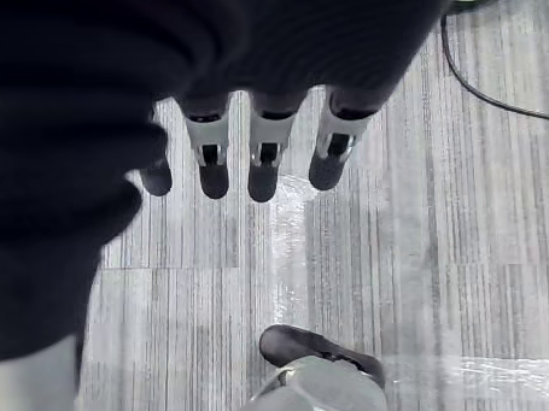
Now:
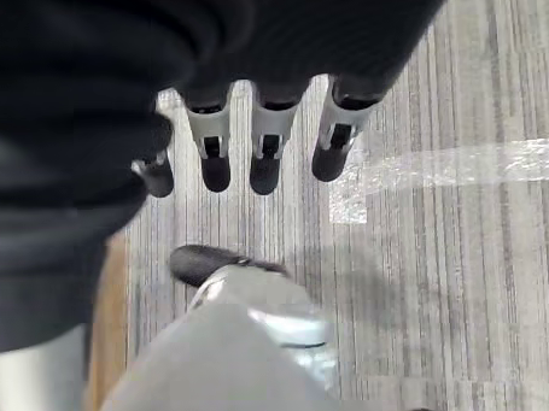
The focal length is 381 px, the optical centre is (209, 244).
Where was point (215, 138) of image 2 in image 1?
on the gripper
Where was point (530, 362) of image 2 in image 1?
out of view
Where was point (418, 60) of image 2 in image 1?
[348, 243]
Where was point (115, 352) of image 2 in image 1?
out of view
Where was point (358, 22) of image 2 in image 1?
on the gripper
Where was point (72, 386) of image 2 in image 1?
on the gripper
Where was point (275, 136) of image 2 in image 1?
on the gripper
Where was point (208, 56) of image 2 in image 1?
on the gripper
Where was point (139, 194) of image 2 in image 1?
on the gripper
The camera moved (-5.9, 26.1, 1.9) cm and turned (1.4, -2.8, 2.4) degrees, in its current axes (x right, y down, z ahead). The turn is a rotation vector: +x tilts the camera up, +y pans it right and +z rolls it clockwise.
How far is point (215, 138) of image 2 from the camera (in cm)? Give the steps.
In image 1: it moves with the camera, so can't triangulate
Depth ≈ 15.1 cm
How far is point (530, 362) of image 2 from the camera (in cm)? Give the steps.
In image 1: out of view, so can't triangulate
Depth ≈ 48.5 cm
